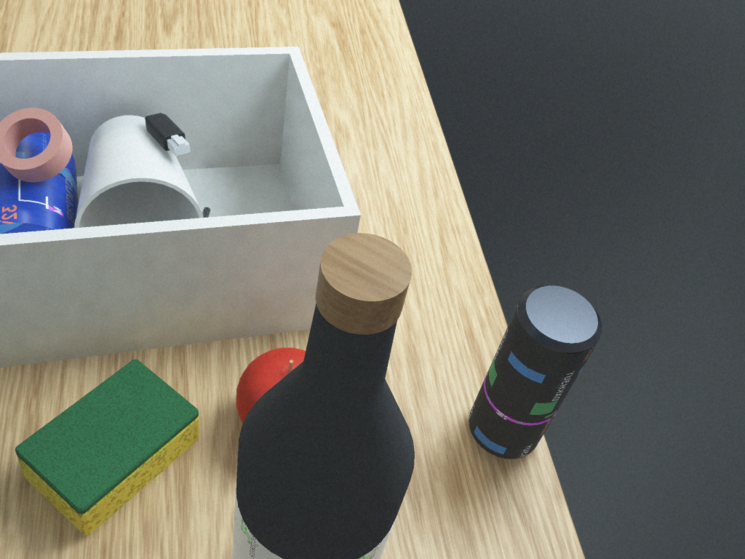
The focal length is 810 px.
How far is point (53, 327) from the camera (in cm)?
54.4
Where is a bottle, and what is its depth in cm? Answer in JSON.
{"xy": [331, 422], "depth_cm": 29.9}
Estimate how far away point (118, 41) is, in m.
0.84
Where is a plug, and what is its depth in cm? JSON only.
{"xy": [166, 134], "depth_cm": 59.8}
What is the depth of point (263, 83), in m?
0.67
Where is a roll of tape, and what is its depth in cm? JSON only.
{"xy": [25, 127], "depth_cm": 57.2}
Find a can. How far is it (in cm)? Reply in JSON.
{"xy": [533, 370], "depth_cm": 49.4}
